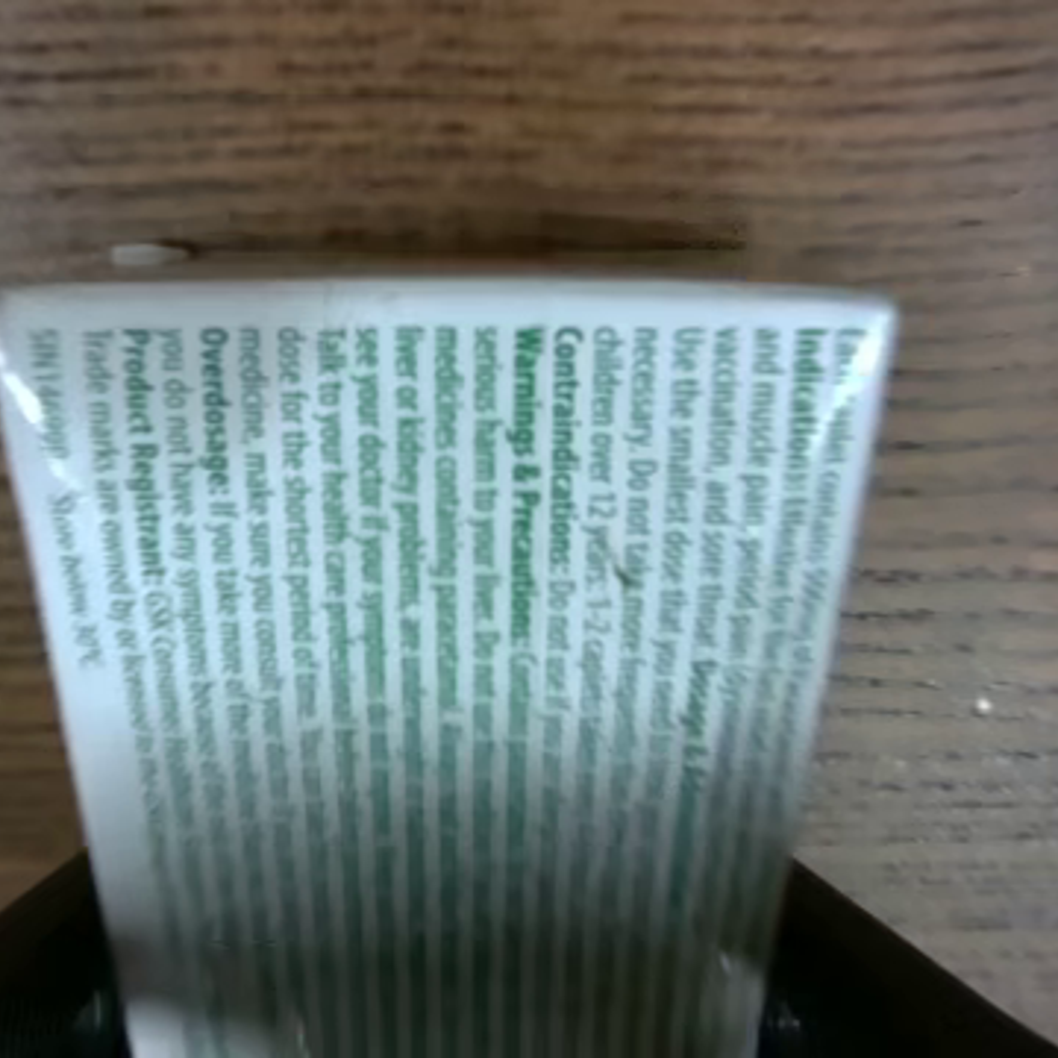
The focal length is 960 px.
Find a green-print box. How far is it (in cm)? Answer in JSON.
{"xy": [451, 592], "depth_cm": 5.8}
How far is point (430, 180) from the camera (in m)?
0.07
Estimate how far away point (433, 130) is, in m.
0.07
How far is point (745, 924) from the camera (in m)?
0.07
